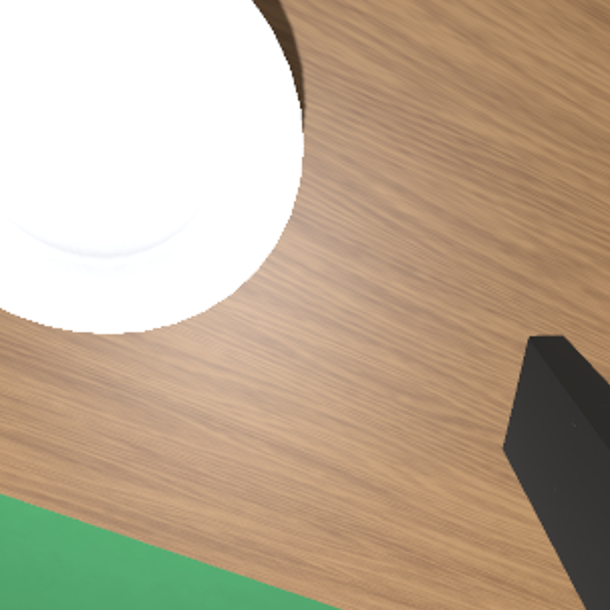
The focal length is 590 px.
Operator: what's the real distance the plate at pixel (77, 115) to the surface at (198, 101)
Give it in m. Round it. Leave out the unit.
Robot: 0.04
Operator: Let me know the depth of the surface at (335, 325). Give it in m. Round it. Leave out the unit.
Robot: 0.25
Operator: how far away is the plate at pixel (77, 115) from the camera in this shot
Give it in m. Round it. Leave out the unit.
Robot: 0.19
